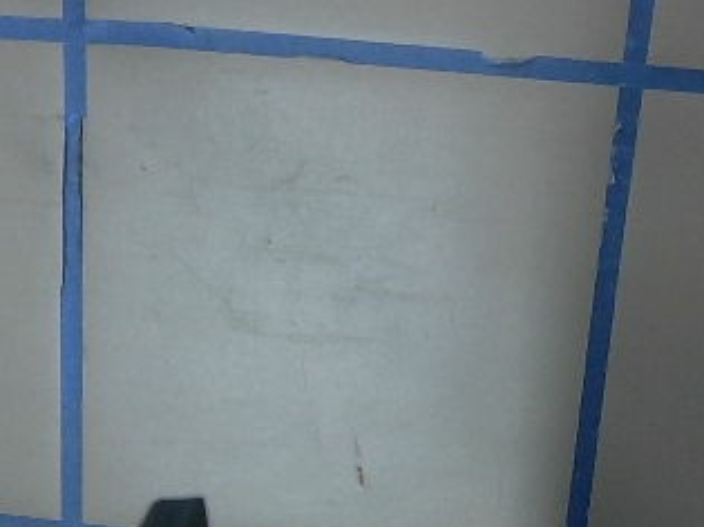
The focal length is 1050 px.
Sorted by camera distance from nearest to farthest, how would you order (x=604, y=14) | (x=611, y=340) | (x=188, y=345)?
(x=604, y=14) → (x=611, y=340) → (x=188, y=345)

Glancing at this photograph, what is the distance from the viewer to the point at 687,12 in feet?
1.370

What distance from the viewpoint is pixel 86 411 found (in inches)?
19.68

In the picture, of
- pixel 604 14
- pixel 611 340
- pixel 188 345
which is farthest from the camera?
pixel 188 345

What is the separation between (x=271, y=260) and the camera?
46.9 centimetres

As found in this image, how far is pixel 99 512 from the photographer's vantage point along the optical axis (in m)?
0.511

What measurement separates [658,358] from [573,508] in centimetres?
8.1

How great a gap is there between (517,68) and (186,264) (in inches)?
6.68

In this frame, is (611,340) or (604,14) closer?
(604,14)

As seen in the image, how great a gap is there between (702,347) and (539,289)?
76mm

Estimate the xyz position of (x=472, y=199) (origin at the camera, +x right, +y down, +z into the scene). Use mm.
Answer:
(52, -28, 449)

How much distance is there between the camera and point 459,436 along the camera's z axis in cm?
47.5

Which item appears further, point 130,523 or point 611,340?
point 130,523

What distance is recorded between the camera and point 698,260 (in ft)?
1.443

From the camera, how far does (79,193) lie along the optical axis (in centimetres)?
47.5

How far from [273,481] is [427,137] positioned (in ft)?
0.579

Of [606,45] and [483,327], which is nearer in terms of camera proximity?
[606,45]

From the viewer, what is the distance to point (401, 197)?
454 mm

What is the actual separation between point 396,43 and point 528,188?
8.3 cm

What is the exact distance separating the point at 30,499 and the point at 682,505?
30.7 centimetres

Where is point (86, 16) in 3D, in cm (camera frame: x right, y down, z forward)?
(-11.2, -10.5, 45.7)

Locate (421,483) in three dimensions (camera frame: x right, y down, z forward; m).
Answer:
(0.032, 0.102, 0.483)

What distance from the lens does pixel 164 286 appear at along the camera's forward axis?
0.480m
